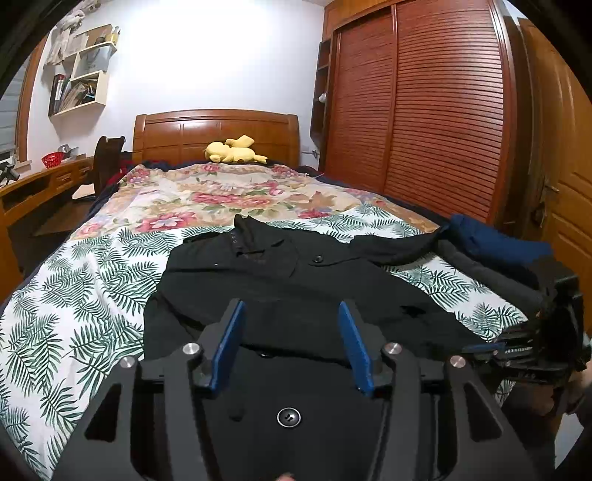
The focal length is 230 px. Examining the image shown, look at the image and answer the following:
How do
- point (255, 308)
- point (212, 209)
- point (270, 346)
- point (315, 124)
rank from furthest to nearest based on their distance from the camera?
point (315, 124), point (212, 209), point (255, 308), point (270, 346)

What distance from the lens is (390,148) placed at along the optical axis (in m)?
1.120

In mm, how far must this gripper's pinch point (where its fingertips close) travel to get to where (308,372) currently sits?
154

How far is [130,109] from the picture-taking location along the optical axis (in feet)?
4.221

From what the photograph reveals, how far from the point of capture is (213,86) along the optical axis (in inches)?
59.79

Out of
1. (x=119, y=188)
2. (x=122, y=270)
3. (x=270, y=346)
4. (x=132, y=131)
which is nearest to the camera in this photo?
(x=270, y=346)

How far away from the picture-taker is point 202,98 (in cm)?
153.7

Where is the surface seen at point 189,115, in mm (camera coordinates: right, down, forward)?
(-872, -1087, 1526)

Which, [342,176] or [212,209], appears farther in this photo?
[342,176]

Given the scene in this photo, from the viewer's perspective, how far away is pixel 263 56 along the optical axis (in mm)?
1531

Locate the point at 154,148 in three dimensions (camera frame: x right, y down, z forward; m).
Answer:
(-1.117, -0.789, 1.456)

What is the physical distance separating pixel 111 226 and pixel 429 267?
1.008 meters

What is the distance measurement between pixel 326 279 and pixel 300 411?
285mm

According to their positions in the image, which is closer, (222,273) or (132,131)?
(222,273)

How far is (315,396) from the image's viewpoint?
0.202 meters

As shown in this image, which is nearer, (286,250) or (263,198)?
(286,250)

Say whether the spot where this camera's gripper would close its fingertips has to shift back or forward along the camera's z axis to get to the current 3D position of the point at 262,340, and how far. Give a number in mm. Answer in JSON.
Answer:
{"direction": "forward", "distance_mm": 150}

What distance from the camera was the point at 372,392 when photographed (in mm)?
62

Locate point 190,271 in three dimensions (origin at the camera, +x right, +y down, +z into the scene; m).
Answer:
(-0.193, 0.047, 0.395)

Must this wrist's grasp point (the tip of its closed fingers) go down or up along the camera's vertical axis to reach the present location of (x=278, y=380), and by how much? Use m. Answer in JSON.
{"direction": "down", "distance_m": 0.115}

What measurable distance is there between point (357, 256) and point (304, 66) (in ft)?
7.042

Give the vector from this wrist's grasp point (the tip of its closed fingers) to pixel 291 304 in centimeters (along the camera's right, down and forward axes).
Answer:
(-0.4, 6.1, 23.5)

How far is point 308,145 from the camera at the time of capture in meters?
2.116

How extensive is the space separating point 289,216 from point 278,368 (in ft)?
2.082

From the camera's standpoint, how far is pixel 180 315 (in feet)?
0.956

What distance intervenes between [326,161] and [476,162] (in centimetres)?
126.4

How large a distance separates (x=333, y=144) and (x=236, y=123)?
836 mm
